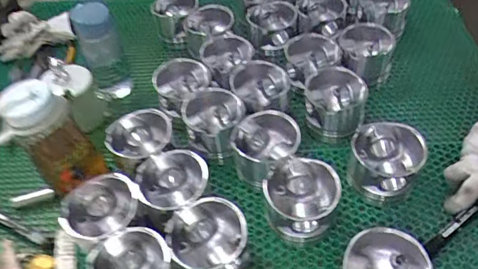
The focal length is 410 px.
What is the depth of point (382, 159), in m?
0.495
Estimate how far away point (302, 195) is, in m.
0.465
